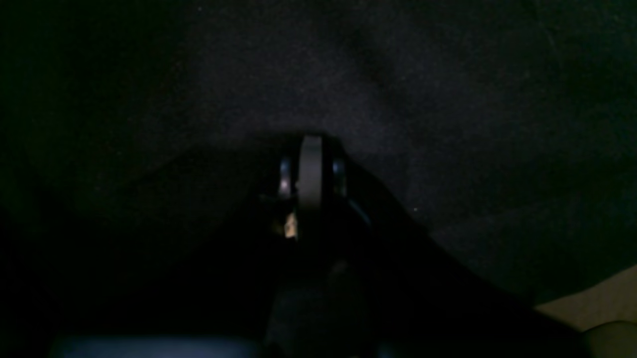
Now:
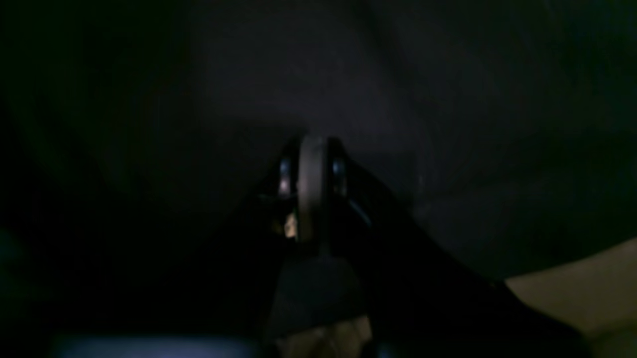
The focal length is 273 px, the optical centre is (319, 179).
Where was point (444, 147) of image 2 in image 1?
[431, 165]
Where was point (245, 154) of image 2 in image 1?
[196, 180]
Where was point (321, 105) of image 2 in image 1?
[284, 120]
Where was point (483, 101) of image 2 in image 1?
[474, 110]
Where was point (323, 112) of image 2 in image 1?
[287, 127]
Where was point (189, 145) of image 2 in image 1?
[127, 171]
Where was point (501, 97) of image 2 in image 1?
[495, 106]
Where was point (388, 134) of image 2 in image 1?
[365, 152]
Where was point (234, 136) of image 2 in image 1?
[181, 159]
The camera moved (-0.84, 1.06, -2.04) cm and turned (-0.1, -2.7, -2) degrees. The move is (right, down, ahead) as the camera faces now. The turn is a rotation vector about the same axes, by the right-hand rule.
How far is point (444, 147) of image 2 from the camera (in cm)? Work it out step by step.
In image 1: (431, 165)
Lens distortion: small
Without the rotation = (431, 165) rotated by (0.1, 2.7, 2) degrees = (447, 168)
Disparity in y = 168 - 147 = 21 px
Pixels from centre = 168 - 179 = -11 px
Depth = (focal length * move down - pixels from centre * move ahead) / disparity = (273 * 1.06 - (-11) * (-2.04)) / 21 = (289.38 - 22.44) / 21 = 266.94 / 21 = 12.7 cm
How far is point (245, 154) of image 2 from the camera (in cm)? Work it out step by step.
In image 1: (196, 180)
Lens distortion: small
Without the rotation = (196, 180) rotated by (0.1, 2.7, 2) degrees = (211, 176)
Disparity in x = 211 - 245 = -34 px
Pixels from centre = 211 - 319 = -108 px
Depth = (focal length * move right - pixels from centre * move ahead) / disparity = (273 * (-0.84) - (-108) * (-2.04)) / (-34) = (-229.32 - 220.32) / (-34) = -449.64 / (-34) = 13.2 cm
